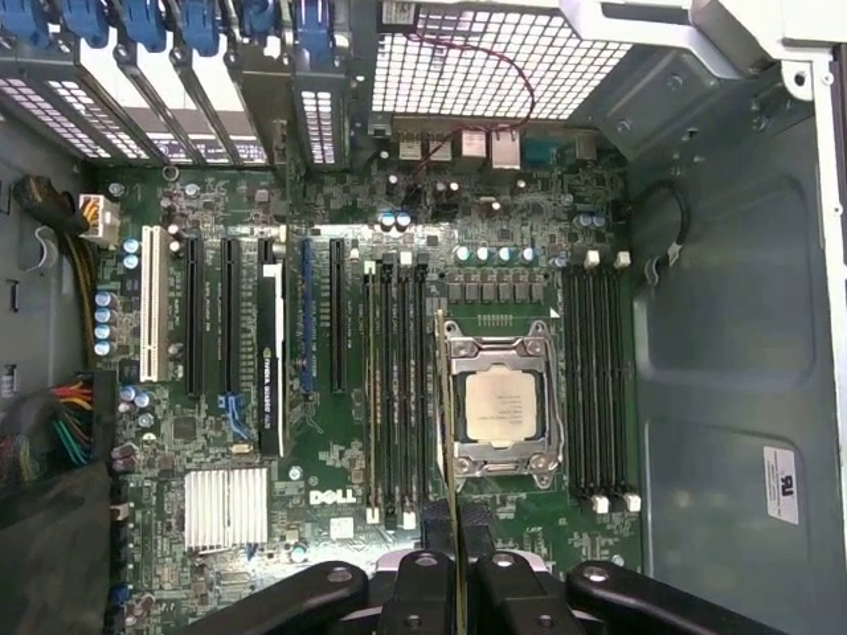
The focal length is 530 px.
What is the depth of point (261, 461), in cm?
29.9
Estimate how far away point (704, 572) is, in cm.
27.2
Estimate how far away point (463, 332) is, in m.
0.32
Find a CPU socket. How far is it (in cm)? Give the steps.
Pixel: (507, 423)
Edge pixels: (501, 337), (510, 475)
Size in pixels = √((510 - 501)² + (475 - 337)²) = 138 px
True size ≈ 8.3 cm
Distance from the camera = focal length × true size / size in pixels = 530 × 8.3 / 138 = 31.9 cm
